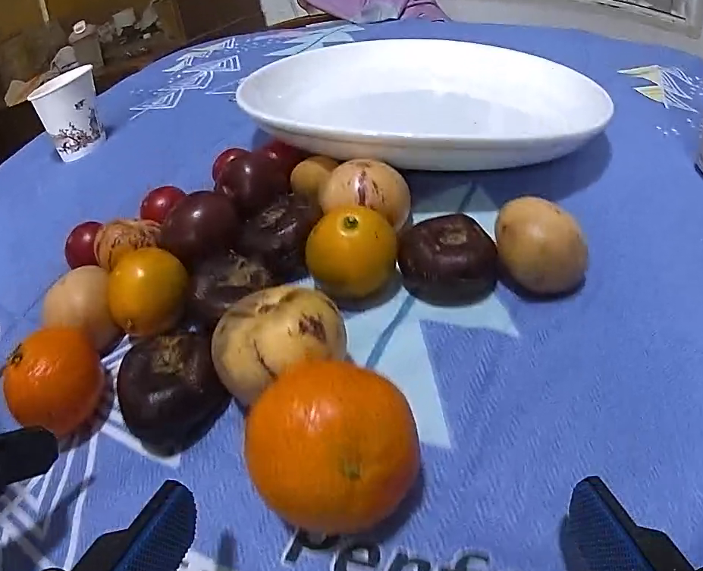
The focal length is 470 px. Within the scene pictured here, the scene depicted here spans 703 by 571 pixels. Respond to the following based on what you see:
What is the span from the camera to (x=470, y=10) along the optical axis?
1231 millimetres

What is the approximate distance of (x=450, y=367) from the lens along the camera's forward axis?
0.164 meters

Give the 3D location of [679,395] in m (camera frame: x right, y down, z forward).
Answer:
(0.121, 0.037, 0.138)

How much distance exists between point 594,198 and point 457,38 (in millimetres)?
367

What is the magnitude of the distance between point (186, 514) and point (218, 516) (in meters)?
0.036

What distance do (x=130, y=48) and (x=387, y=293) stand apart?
1.506 meters

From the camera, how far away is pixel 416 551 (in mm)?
116

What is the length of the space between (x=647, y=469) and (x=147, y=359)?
0.181 metres

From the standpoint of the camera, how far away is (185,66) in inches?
22.91

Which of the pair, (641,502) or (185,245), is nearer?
(641,502)

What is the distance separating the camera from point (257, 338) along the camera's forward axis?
13.8cm

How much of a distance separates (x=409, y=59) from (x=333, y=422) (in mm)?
378

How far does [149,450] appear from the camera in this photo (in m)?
0.154

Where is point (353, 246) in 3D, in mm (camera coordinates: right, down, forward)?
(1, -15, 178)

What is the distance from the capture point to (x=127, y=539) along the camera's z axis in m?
0.076

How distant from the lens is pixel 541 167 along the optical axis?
0.266 m

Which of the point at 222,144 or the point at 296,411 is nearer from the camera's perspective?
the point at 296,411

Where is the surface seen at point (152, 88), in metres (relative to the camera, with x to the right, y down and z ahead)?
(-0.263, -0.267, 0.541)

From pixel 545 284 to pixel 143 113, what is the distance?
1.540 ft

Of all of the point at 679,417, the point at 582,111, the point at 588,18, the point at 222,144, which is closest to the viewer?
the point at 679,417

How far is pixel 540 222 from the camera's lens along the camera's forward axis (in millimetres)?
175

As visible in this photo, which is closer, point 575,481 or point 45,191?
point 575,481

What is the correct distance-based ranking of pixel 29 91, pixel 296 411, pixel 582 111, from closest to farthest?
pixel 296 411
pixel 582 111
pixel 29 91
